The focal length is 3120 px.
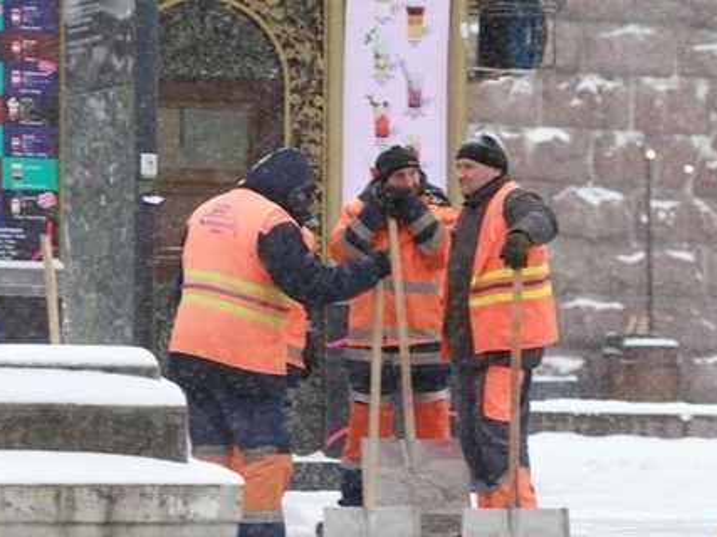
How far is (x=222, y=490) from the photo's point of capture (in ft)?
20.5

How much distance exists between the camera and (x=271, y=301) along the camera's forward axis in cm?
1066

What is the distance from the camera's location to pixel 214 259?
10639 mm

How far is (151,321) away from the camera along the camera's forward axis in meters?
9.41

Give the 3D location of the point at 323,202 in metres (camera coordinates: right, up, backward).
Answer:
(-0.17, 0.32, -14.87)

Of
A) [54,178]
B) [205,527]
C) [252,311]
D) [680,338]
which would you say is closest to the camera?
[205,527]

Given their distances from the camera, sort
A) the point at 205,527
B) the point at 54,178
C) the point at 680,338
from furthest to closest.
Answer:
the point at 680,338 → the point at 54,178 → the point at 205,527

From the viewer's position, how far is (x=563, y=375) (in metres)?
24.6

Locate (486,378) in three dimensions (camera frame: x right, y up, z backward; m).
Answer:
(0.47, -0.40, -11.39)

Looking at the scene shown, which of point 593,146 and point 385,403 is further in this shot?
point 593,146

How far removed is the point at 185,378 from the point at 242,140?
484cm

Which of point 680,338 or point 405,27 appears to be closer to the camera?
point 405,27

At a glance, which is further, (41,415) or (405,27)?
(405,27)

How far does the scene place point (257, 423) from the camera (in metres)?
10.4

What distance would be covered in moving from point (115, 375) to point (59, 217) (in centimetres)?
782

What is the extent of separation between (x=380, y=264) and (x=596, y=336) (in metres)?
14.1

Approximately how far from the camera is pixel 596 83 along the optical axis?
25429mm

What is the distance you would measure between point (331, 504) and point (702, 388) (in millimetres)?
11456

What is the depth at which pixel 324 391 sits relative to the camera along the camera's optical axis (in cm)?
1493

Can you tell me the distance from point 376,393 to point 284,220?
46.6 inches

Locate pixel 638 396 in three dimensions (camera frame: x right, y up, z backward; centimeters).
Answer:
(219, -100, -2440)

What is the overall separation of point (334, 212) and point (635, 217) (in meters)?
10.8

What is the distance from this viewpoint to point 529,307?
1153 cm
